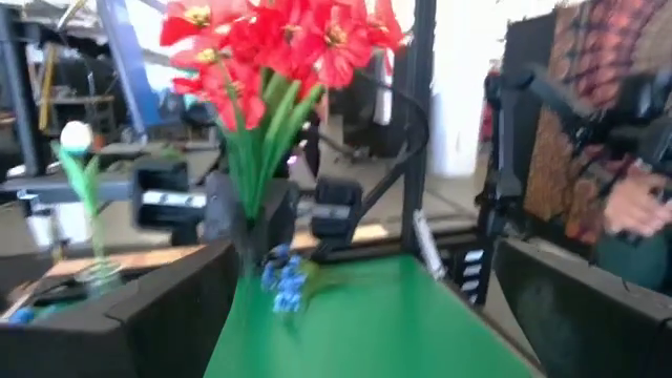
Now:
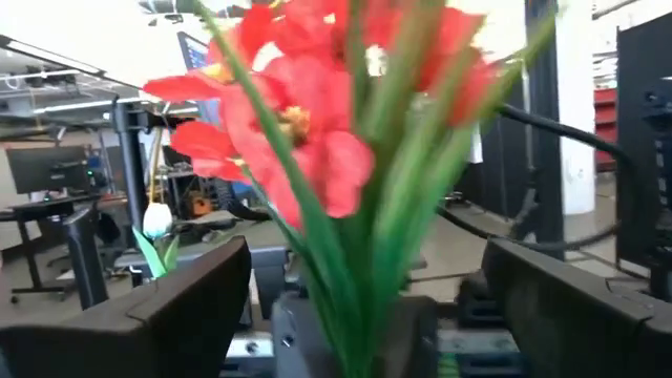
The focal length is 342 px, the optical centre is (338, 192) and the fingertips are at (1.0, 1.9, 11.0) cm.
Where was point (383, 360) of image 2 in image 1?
[264, 208]
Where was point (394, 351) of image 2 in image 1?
[271, 205]
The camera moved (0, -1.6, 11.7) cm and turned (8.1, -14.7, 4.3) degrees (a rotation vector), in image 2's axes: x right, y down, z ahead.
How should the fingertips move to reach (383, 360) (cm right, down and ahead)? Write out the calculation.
In image 1: (264, 208)
Lens distortion: small
Without the rotation = (264, 208) rotated by (-8.1, 14.7, -4.3) degrees = (356, 259)
Disparity in y = 259 − 360 = -101 px
Pixels from centre = 259 − 192 = 67 px
Depth = (focal length × move down − pixels from centre × move ahead) / disparity = (342 × (-1.6) − 67 × 11.7) / (-101) = (-547.2 − 783.9) / (-101) = -1331.1 / (-101) = 13.2 cm
Right of the camera = (x − centre x) × depth / focal length = (383 − 338) × 13.2 / 342 = 1.7 cm
Down from the camera = (y − centre y) × depth / focal length = (360 − 192) × 13.2 / 342 = 6.5 cm
From the fingertips = (right, down, depth) − fingertips = (1.7, 6.5, 13.2) − (1.0, 1.9, 11.0) = (0.7, 4.6, 2.2) cm
Is that point where the fingertips would close? no
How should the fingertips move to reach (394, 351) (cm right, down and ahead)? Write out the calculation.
In image 1: (271, 205)
Lens distortion: small
Without the rotation = (271, 205) rotated by (-8.1, 14.7, -4.3) degrees = (362, 255)
Disparity in y = 255 − 351 = -96 px
Pixels from centre = 255 − 192 = 63 px
Depth = (focal length × move down − pixels from centre × move ahead) / disparity = (342 × (-1.6) − 63 × 11.7) / (-96) = (-547.2 − 737.1) / (-96) = -1284.3 / (-96) = 13.4 cm
Right of the camera = (x − centre x) × depth / focal length = (394 − 338) × 13.4 / 342 = 2.2 cm
Down from the camera = (y − centre y) × depth / focal length = (351 − 192) × 13.4 / 342 = 6.2 cm
From the fingertips = (right, down, depth) − fingertips = (2.2, 6.2, 13.4) − (1.0, 1.9, 11.0) = (1.2, 4.3, 2.4) cm
Is that point where the fingertips would close? no
